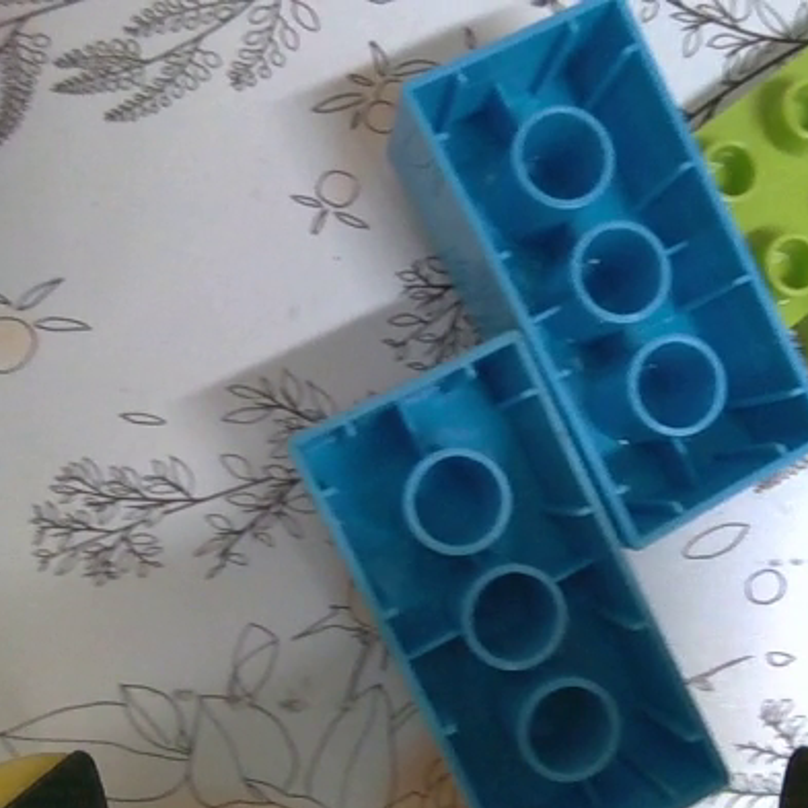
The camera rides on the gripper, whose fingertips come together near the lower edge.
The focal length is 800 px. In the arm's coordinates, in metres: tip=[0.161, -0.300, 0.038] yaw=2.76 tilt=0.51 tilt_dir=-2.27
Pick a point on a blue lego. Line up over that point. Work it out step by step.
Blue lego: pixel (453, 494)
Going straight down, the gripper lands at: (429, 764)
Gap right in the image ~ 0.004 m
Gap up in the image ~ 0.034 m
Image right, in the arm's axes = (cos(yaw), sin(yaw)) = (cos(2.76), sin(2.76)) = (-0.928, 0.372)
Image up, in the arm's axes = (-sin(yaw), cos(yaw)) = (-0.372, -0.928)
Move = gap right * image right + gap up * image up = 0.004 * (-0.928, 0.372) + 0.034 * (-0.372, -0.928) = (-0.016, -0.030) m
New position = tip + move = (0.161, -0.300) + (-0.016, -0.030) = (0.145, -0.330) m
Distance to move = sqrt((-0.016)**2 + (-0.030)**2) = 0.034 m
Lined up before the move (within 0.02 m)? 0.034 >= 0.02, so no
